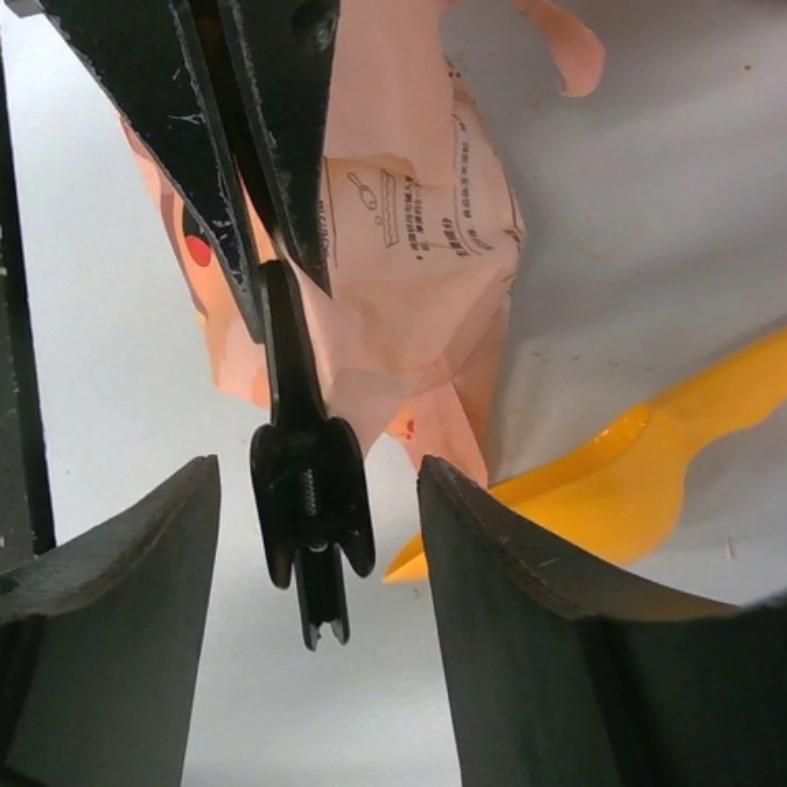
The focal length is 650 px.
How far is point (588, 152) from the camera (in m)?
0.28
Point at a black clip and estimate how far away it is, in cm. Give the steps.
Location: (307, 460)
Opposite edges: (251, 463), (357, 443)
Span in pixels = sqrt((357 - 251)**2 + (463 - 443)**2) = 108 px
Real span ~ 2.4 cm
Depth = focal length * real span / span in pixels = 650 * 2.4 / 108 = 14.4 cm
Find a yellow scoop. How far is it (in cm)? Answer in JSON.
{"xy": [610, 498], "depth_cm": 21.8}
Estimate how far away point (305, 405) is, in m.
0.14
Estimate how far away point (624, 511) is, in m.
0.22
